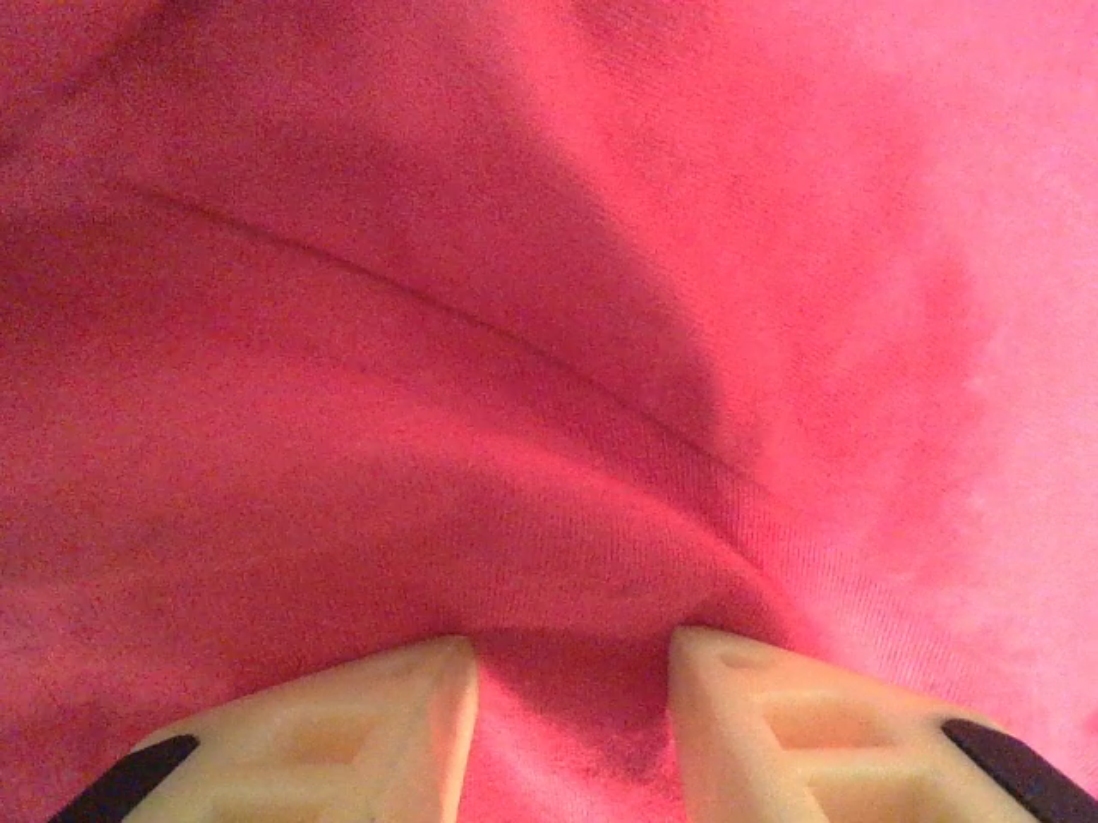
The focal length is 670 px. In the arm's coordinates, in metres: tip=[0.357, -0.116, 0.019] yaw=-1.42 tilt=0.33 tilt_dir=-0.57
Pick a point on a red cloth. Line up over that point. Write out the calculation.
Red cloth: pixel (551, 330)
Going straight down, the gripper lands at: (567, 656)
Gap right in the picture ≈ -0.002 m
Gap up in the picture ≈ 0.047 m
Picture right, in the arm's axes = (cos(yaw), sin(yaw)) = (cos(-1.42), sin(-1.42)) = (0.150, -0.989)
Picture up, in the arm's axes = (-sin(yaw), cos(yaw)) = (0.989, 0.150)
Move = gap right · picture right + gap up · picture up = -0.002 · (0.150, -0.989) + 0.047 · (0.989, 0.150) = (0.046, 0.009) m
Target = tip + move = (0.357, -0.116) + (0.046, 0.009) = (0.403, -0.107) m
Distance to move = √(0.046² + 0.009²) = 0.047 m
Lined up before moving (within 0.02 m)? 0.047 ≥ 0.02, so no
